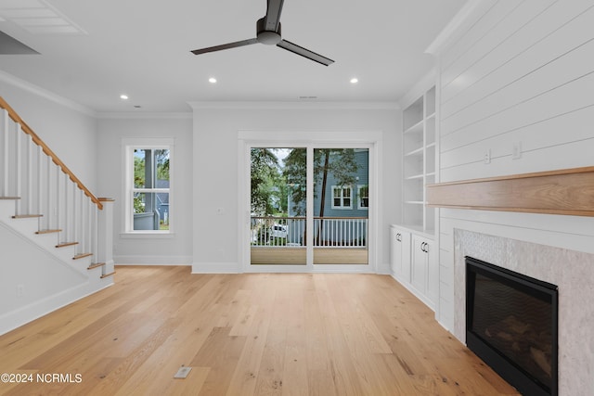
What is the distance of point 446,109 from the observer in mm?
2998

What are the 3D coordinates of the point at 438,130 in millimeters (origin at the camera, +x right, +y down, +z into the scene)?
(1426, -683, 3164)

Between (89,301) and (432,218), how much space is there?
173 inches

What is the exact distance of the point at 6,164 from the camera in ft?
9.72

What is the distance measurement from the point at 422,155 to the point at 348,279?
2.23 m

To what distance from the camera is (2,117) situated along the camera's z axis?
304 cm

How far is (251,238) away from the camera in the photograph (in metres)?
5.25

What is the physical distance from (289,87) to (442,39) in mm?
2049

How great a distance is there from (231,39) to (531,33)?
8.02ft

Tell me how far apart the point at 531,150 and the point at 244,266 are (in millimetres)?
4263

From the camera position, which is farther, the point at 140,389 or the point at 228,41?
the point at 228,41

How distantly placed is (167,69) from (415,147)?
3717 mm

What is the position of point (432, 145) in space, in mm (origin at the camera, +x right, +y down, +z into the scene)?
(1665, -648, 3846)

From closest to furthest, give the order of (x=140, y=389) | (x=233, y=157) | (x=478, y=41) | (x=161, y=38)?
(x=140, y=389), (x=478, y=41), (x=161, y=38), (x=233, y=157)

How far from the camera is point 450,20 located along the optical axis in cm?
271

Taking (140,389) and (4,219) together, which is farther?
(4,219)

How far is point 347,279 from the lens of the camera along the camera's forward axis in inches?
188

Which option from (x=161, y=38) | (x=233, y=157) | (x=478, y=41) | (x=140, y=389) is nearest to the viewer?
(x=140, y=389)

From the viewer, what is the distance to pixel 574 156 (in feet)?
5.22

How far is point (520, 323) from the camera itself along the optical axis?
205cm

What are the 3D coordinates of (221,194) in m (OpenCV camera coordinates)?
(-1.23, -0.06, 5.10)

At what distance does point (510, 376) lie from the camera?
2.08 metres

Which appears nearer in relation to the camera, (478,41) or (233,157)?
(478,41)
